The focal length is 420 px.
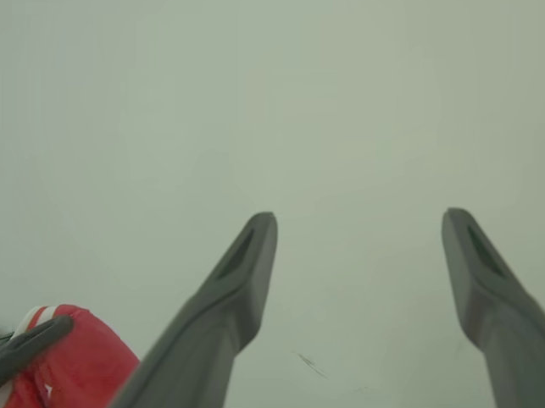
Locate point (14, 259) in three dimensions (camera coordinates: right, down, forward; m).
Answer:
(-0.499, 0.109, 0.897)

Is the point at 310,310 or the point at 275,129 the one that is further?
the point at 310,310

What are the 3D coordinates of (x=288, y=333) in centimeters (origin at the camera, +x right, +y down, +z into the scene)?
(2.8, 20.4, 66.7)

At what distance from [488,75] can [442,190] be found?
13.3 centimetres

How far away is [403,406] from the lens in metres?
0.63

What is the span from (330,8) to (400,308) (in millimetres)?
385

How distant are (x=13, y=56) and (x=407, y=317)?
0.67m

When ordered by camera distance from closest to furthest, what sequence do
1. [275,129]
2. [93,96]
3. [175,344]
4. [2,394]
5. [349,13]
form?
1. [175,344]
2. [2,394]
3. [349,13]
4. [275,129]
5. [93,96]

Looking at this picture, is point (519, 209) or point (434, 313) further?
point (434, 313)

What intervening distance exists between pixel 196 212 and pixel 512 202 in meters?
0.43

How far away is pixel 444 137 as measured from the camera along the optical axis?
432mm

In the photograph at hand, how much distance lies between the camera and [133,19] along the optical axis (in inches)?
21.32

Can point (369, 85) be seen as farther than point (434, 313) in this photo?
No

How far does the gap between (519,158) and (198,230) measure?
1.488 ft

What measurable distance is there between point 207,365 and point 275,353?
66.5 centimetres

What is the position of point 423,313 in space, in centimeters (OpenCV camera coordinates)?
(20.4, 14.8, 54.0)

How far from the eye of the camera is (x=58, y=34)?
599 millimetres

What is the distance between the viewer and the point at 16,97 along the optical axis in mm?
685

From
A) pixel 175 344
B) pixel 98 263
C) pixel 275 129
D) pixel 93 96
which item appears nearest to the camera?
pixel 175 344

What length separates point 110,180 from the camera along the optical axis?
0.69m

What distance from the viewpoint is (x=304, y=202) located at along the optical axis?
0.55m

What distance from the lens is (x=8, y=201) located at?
0.82 metres

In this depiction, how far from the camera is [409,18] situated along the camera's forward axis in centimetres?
39.9
